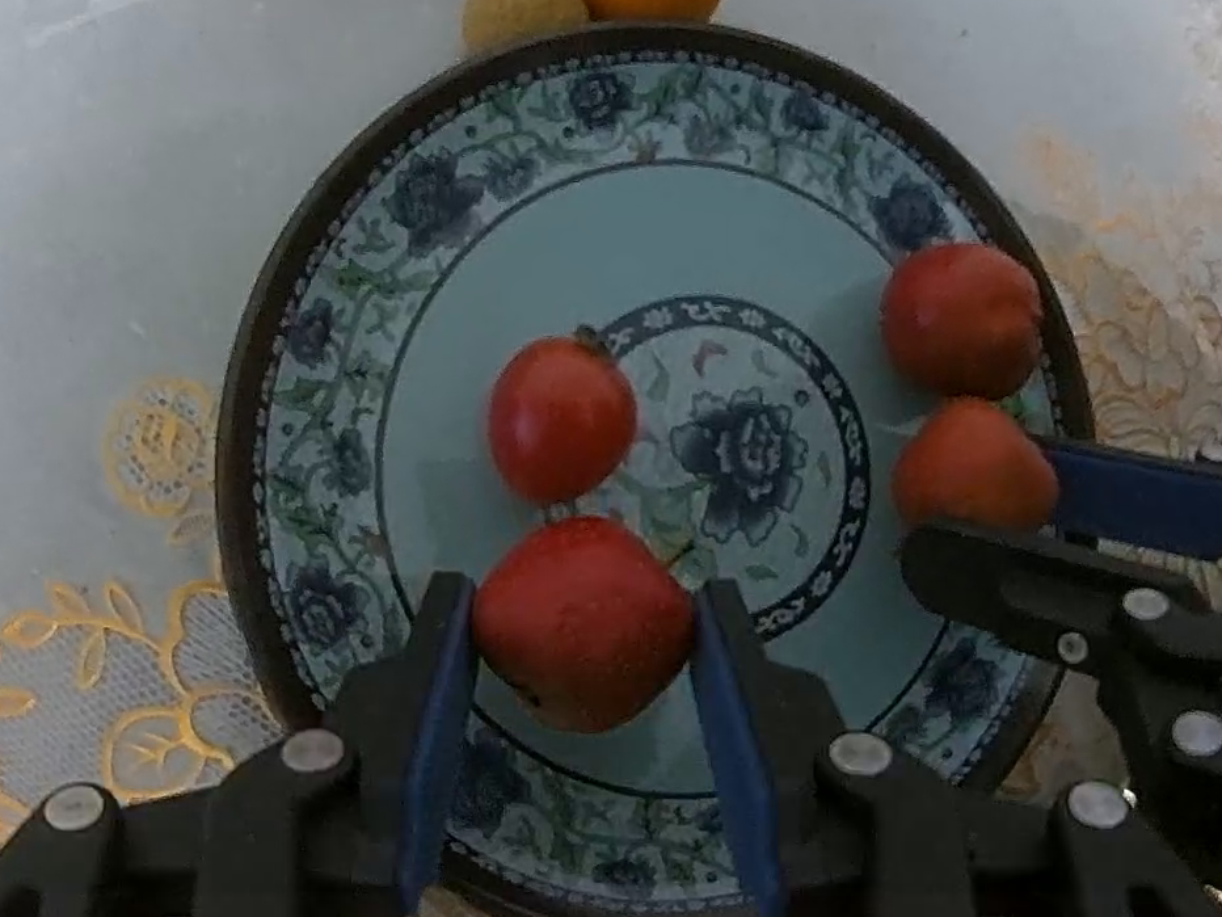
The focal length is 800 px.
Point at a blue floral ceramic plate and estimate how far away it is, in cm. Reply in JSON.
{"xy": [700, 193], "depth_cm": 15.9}
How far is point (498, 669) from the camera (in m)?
0.109
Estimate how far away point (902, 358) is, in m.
0.146
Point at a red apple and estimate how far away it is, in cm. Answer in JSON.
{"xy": [584, 625], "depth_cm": 10.6}
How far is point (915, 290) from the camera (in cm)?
14.2
